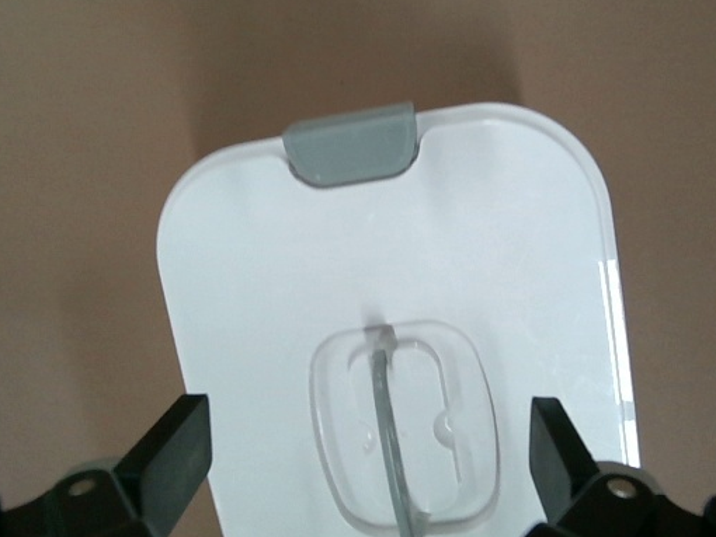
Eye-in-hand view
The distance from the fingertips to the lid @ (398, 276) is 4.3 inches.
